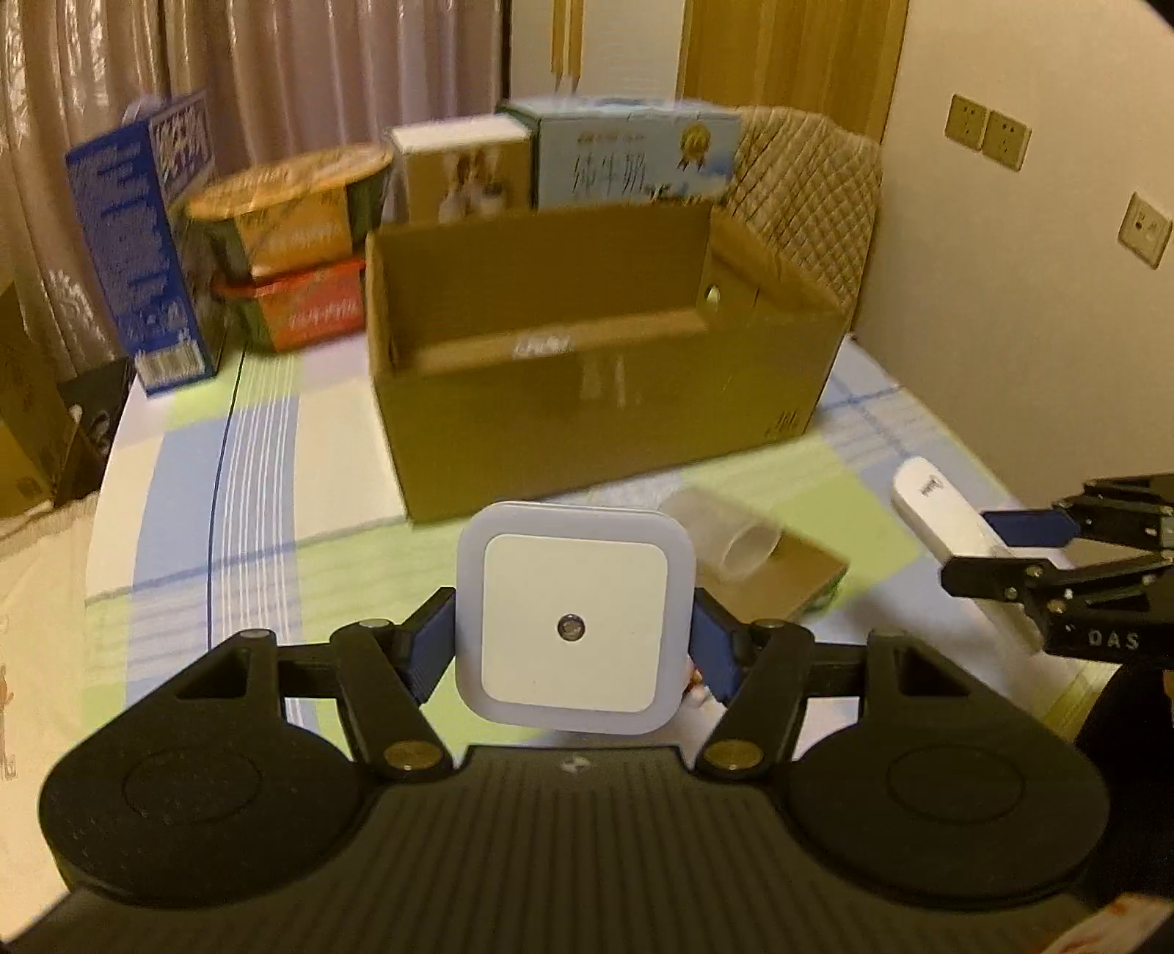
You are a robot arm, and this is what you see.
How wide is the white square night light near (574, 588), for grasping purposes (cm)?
5.9
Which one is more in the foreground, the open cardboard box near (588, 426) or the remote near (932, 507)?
remote
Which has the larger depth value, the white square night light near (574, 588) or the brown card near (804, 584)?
brown card
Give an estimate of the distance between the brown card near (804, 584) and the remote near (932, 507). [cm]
11.1
